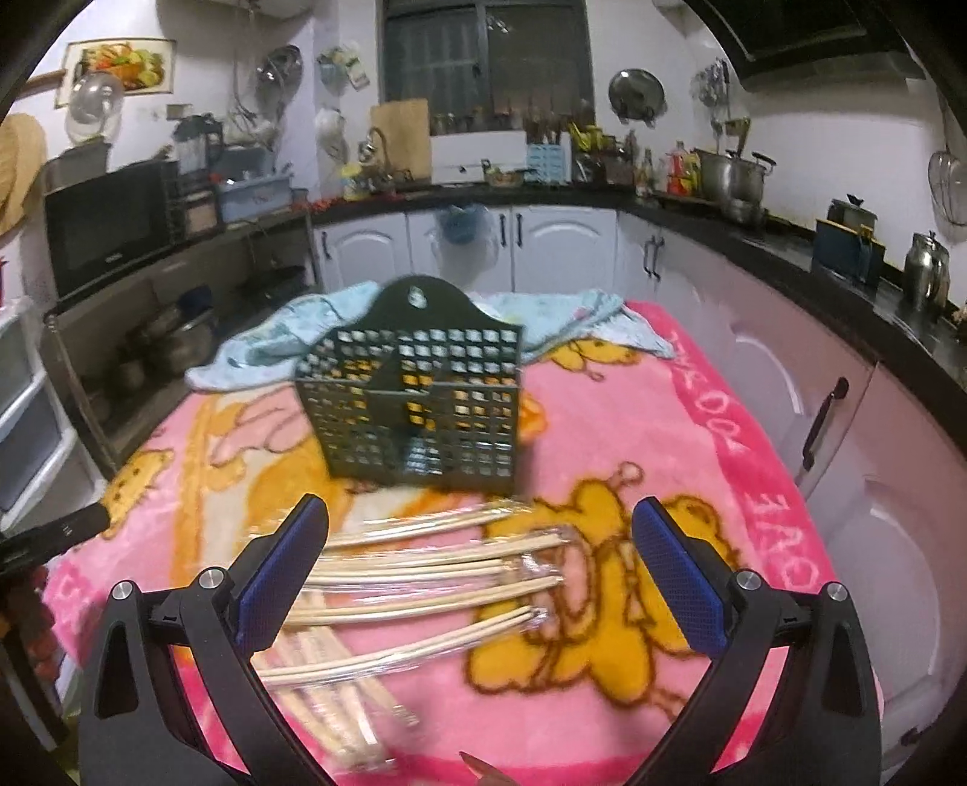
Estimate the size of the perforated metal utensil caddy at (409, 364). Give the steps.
Real size ≈ 17.6 cm
Endpoints: (400, 483), (417, 275)
Size in pixels = √((417 − 400)² + (483 − 275)²) = 209 px
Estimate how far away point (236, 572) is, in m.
0.069
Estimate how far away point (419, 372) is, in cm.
32.6
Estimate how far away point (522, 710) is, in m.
0.156
